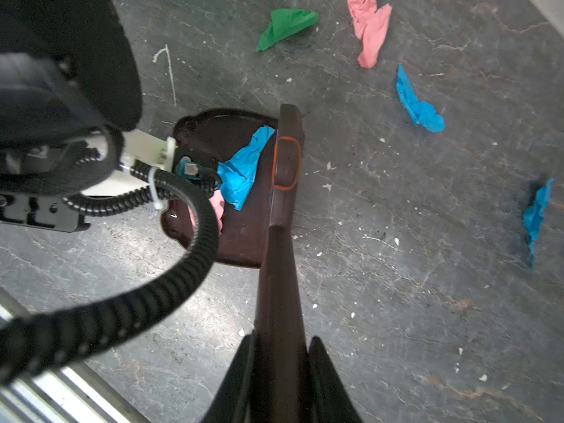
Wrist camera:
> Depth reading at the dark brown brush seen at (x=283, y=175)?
15.2 centimetres
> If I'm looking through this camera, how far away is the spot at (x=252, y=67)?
29.4 centimetres
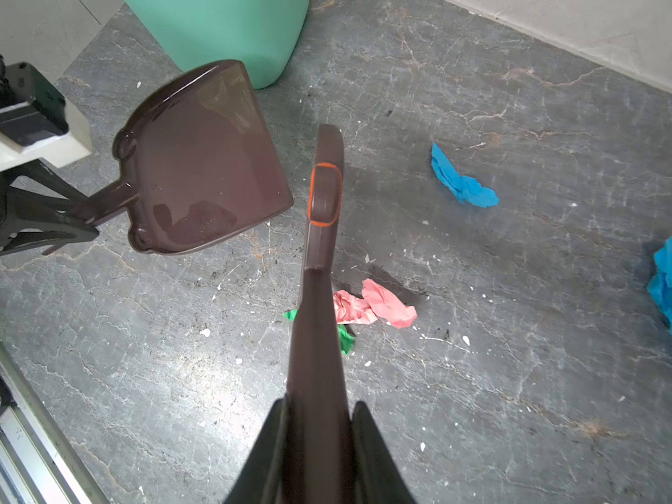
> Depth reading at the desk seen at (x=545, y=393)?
27.7 centimetres
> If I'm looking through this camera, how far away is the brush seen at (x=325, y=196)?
15.0 centimetres
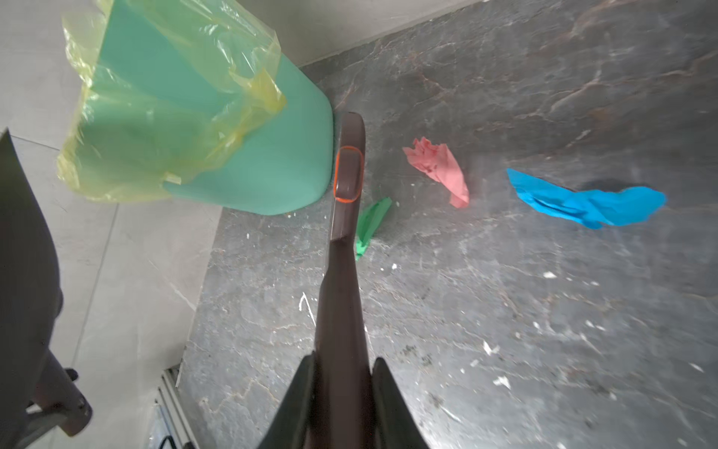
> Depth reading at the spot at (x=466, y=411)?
21.9 centimetres
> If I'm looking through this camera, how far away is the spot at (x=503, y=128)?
24.2 centimetres
